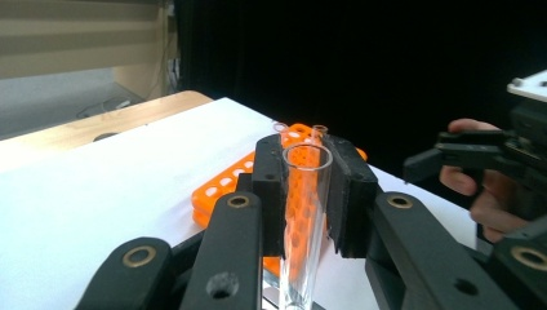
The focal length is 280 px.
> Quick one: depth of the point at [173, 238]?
0.288m
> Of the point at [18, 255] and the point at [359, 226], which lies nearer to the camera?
the point at [359, 226]
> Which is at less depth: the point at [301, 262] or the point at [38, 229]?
the point at [301, 262]
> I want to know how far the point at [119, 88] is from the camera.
1.982m
